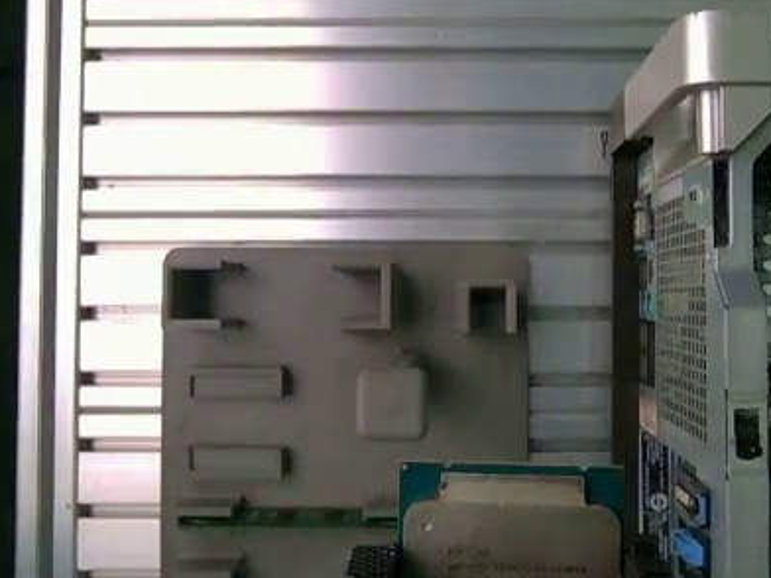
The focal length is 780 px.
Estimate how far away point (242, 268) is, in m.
0.468
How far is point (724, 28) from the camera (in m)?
0.308
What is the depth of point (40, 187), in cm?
47.6
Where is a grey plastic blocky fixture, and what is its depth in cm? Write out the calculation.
Location: (329, 362)
Opposite edges: (164, 419), (528, 419)
Apparent span = 528 − 164 = 364 px
True span ≈ 21.7 cm
Depth = focal length × true span ÷ apparent span = 780 × 21.7 ÷ 364 = 46.5 cm
